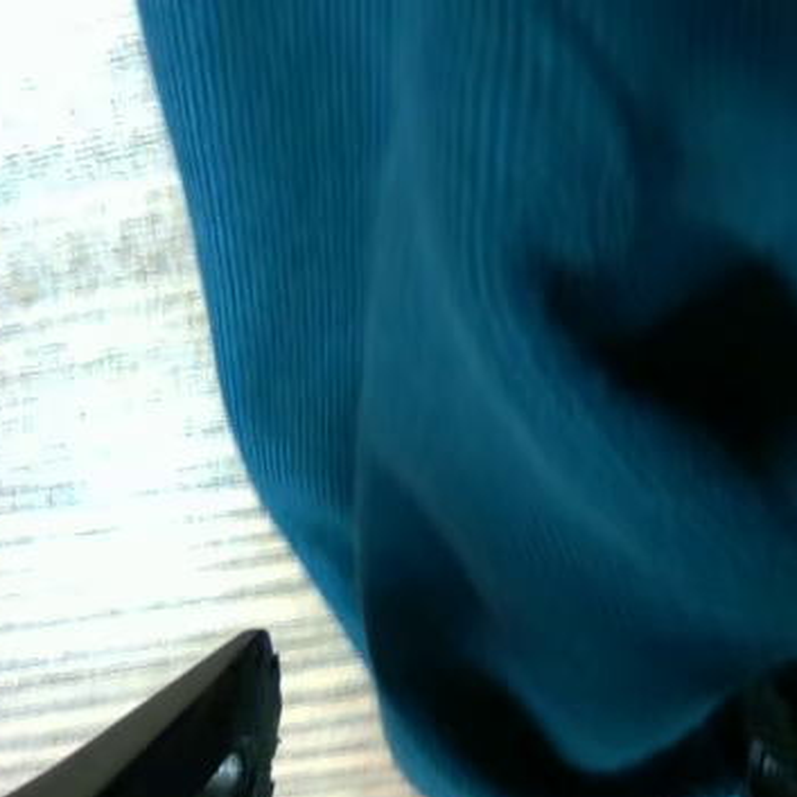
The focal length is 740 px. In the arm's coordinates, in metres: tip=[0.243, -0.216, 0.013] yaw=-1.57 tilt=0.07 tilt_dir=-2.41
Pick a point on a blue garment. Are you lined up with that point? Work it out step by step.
Blue garment: pixel (721, 285)
Where the gripper would land: (501, 635)
Offset right in the image ≈ 0.026 m
Offset up in the image ≈ 0.046 m
Image right, in the arm's axes = (cos(yaw), sin(yaw)) = (cos(-1.57), sin(-1.57)) = (0.001, -1.000)
Image up, in the arm's axes = (-sin(yaw), cos(yaw)) = (1.000, 0.001)
Move = offset right * image right + offset up * image up = 0.026 * (0.001, -1.000) + 0.046 * (1.000, 0.001) = (0.046, -0.026) m
New position = tip + move = (0.243, -0.216) + (0.046, -0.026) = (0.289, -0.242) m
Length of the move = sqrt(0.046^2 + (-0.026)^2) = 0.053 m
Lined up (within 0.02 m)? 0.053 >= 0.02, so no
